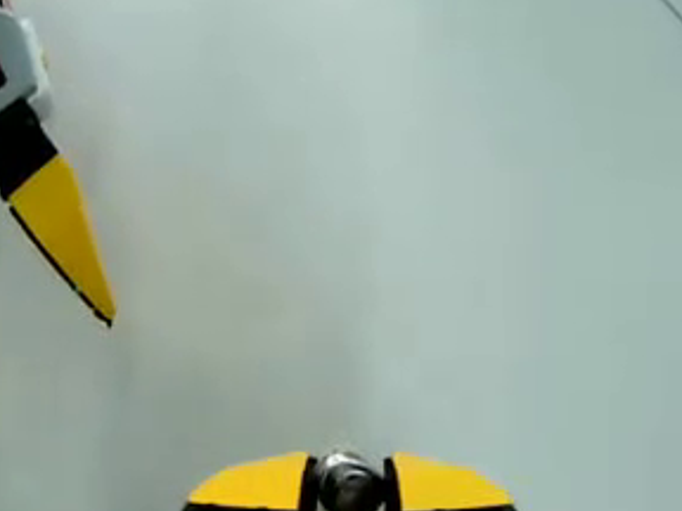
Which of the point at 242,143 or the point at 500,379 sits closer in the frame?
the point at 500,379

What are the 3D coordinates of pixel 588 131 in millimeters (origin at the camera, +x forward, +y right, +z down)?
(220, 122, -60)

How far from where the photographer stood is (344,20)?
0.234 m

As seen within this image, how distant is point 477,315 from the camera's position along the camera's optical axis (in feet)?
0.606

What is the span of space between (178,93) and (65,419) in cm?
15.0

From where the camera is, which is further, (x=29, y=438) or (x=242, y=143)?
(x=242, y=143)

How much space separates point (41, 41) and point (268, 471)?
0.843 ft

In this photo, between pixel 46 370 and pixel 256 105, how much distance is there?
0.472 feet

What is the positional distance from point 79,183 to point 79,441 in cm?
10.8

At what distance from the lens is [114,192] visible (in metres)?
0.194

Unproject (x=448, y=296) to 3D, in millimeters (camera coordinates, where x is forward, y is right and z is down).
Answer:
(187, 41, 16)

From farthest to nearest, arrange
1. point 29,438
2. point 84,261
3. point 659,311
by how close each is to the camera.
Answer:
point 659,311 → point 29,438 → point 84,261

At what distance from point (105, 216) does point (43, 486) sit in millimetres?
113

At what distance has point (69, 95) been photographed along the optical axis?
0.210 m

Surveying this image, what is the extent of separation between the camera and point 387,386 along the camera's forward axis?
174mm

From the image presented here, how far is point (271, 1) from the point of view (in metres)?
0.237

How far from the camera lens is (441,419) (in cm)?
17.1

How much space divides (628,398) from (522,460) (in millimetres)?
54

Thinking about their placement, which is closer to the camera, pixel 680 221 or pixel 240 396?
pixel 240 396

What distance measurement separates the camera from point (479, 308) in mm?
186

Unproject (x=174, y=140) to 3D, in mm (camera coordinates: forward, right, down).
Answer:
(204, -73, -49)

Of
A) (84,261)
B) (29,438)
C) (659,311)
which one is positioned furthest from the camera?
(659,311)

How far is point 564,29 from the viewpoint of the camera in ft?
0.803
